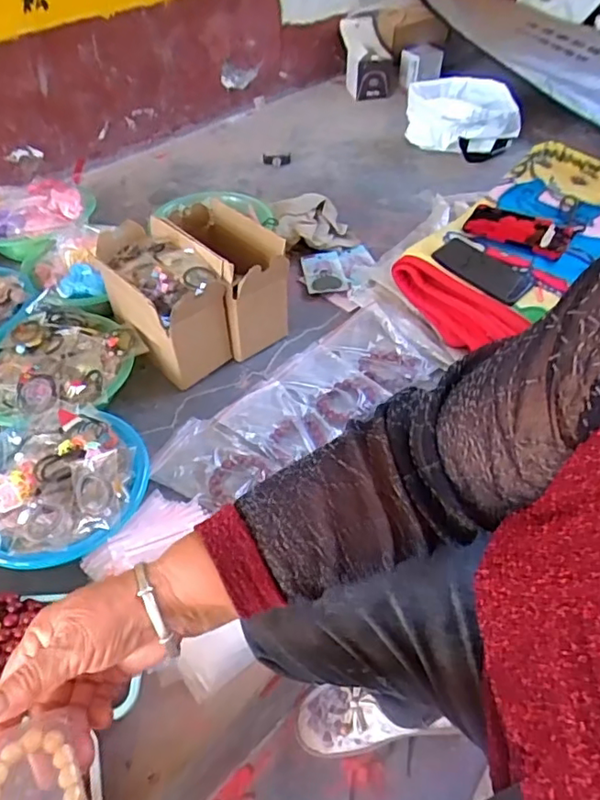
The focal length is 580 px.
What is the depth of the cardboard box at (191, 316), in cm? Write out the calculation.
Opposite edges: (106, 231), (219, 368)
Physical size ≈ 28.2 cm
Apparent size = √((219 - 106)² + (368 - 231)²) = 178 px
Distance from the camera = focal length · physical size / apparent size = 580 · 28.2 / 178 = 91.9 cm
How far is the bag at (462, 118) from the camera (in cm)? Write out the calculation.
Opposite edges: (406, 118), (521, 118)
Physical size ≈ 28.5 cm
Apparent size = 521 - 406 = 115 px
Distance from the camera = focal length · physical size / apparent size = 580 · 28.5 / 115 = 143.7 cm
